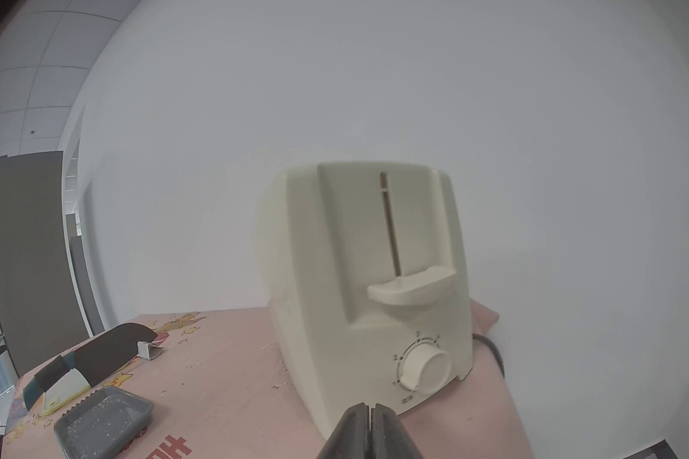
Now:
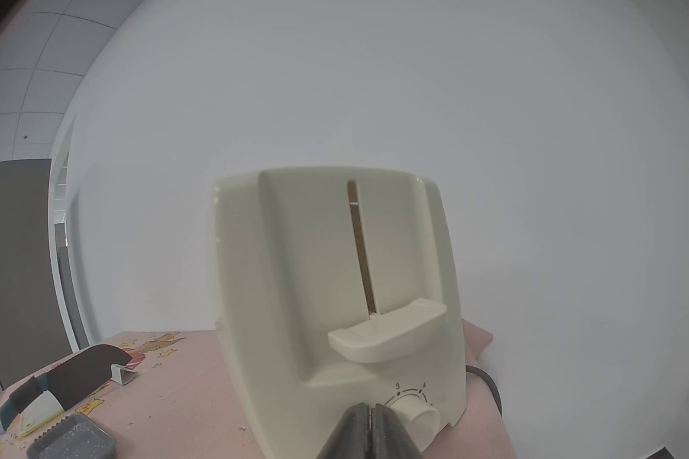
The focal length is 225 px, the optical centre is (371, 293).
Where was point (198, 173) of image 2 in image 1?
[218, 160]
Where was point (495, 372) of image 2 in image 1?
[501, 347]
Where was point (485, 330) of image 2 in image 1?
[492, 310]
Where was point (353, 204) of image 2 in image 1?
[384, 190]
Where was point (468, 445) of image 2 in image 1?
[474, 396]
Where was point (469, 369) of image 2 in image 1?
[475, 336]
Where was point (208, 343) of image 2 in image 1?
[231, 321]
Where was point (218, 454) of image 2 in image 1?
[254, 409]
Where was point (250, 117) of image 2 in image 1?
[269, 106]
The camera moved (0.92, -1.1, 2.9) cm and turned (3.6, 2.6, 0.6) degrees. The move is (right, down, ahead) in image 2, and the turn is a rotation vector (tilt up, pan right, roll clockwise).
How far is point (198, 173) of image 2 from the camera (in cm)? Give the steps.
Match in image 1: (218, 160)
Lens distortion: too large to triangulate
Depth ~ 38.9 cm
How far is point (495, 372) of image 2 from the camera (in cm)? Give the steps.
Match in image 1: (501, 347)
Lens distortion: too large to triangulate
Depth ~ 36.0 cm
